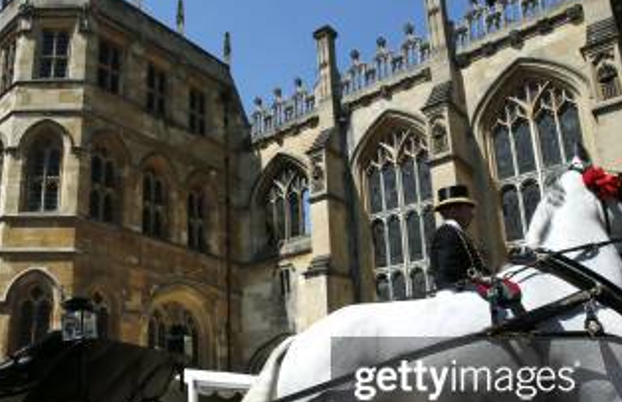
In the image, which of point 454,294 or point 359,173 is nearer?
point 454,294

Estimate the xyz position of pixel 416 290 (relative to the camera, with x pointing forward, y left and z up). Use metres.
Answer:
(17.73, -3.00, -2.65)

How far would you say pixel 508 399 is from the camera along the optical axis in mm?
3467

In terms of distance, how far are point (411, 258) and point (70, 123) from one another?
10910 millimetres

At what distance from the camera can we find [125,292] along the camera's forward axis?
53.1 ft

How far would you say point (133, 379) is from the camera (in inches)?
166

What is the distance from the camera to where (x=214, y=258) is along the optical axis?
20.1 m

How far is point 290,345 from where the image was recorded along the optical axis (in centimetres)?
396

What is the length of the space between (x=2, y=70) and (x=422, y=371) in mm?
18647

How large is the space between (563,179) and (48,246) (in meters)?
13.9

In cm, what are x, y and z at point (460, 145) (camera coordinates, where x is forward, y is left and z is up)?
(1752, -402, 146)

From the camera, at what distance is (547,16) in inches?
701

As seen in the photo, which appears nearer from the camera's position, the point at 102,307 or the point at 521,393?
the point at 521,393

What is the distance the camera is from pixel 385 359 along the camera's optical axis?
11.8 ft

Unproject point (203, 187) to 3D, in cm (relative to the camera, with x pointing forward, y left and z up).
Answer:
(2103, 392, 48)

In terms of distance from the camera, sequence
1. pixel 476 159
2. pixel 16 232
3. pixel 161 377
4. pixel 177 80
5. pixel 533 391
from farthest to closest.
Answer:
pixel 177 80
pixel 476 159
pixel 16 232
pixel 161 377
pixel 533 391

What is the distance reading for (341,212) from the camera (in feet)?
63.9

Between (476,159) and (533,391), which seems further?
(476,159)

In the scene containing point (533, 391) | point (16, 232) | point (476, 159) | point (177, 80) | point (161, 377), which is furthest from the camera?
point (177, 80)

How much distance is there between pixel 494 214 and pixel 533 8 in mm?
5985

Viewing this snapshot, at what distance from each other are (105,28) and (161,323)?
965 cm

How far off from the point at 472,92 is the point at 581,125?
10.2 ft

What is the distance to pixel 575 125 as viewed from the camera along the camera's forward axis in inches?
678
